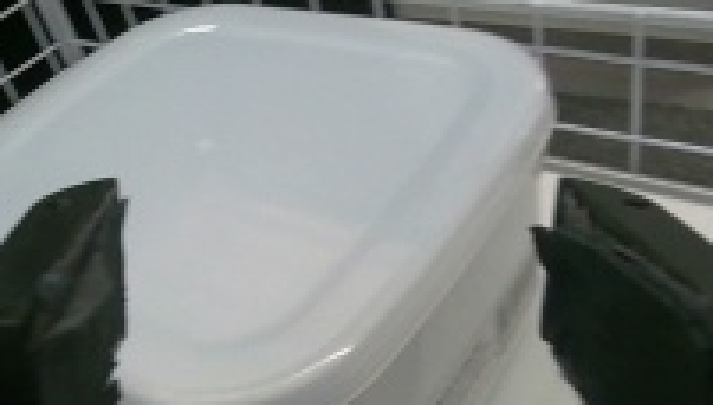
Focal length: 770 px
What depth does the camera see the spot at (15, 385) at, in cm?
6.7 cm
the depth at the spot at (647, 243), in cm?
8.8 cm
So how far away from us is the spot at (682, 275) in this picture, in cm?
8.2 cm
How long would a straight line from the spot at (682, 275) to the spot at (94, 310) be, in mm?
62 mm
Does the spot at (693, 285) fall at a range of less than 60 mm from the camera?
No
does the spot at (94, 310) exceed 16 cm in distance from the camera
No
